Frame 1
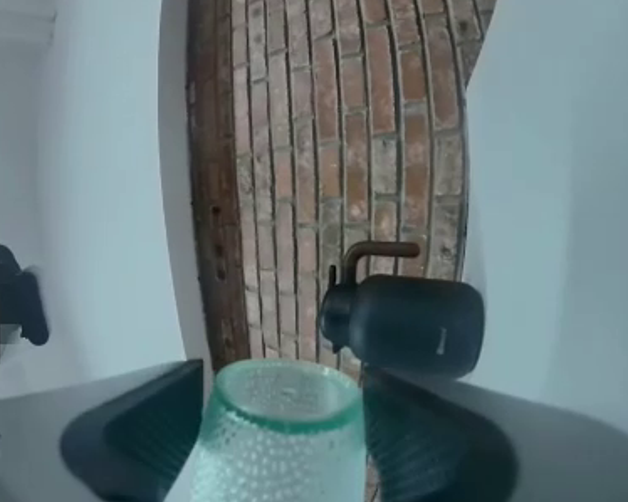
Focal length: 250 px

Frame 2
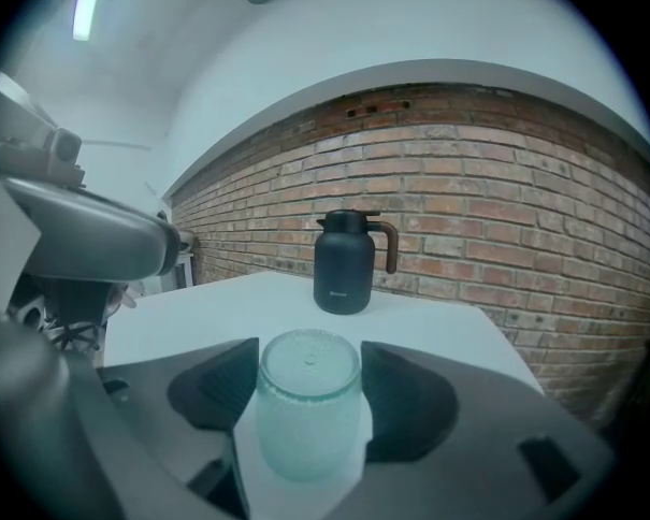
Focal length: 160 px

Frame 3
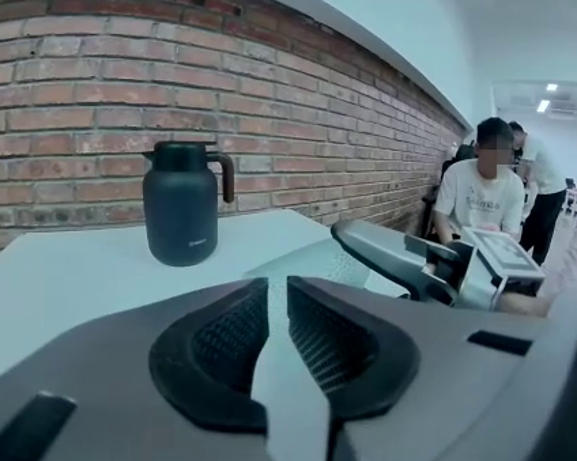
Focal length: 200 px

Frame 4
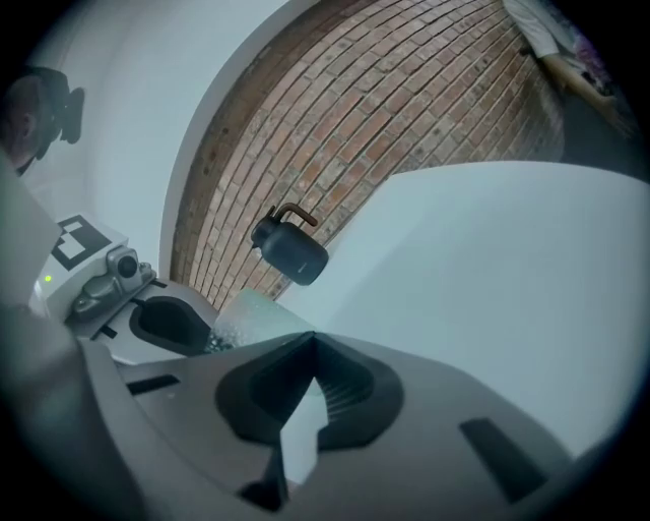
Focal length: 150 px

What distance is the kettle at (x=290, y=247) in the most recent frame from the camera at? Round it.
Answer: approximately 0.38 m
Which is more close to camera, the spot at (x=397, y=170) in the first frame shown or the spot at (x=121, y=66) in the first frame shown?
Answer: the spot at (x=397, y=170) in the first frame shown
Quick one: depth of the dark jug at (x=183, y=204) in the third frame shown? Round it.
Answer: approximately 0.30 m
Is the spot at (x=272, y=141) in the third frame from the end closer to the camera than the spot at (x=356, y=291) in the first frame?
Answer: no
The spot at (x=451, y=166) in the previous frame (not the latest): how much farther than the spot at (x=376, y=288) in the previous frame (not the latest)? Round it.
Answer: approximately 0.59 m
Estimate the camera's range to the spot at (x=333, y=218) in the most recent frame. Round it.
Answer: approximately 0.55 m
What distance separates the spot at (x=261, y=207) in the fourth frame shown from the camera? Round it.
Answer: approximately 0.57 m
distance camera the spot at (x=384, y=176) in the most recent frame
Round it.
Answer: approximately 0.46 m
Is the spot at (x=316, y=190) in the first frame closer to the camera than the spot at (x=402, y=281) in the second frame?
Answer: no
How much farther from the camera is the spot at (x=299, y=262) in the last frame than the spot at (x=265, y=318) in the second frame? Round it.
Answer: 0.09 m
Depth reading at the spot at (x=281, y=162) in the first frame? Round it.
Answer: approximately 0.57 m
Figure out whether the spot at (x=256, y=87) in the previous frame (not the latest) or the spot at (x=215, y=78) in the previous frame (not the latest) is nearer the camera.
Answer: the spot at (x=215, y=78) in the previous frame (not the latest)
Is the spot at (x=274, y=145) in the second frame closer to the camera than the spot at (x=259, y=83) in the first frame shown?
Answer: no
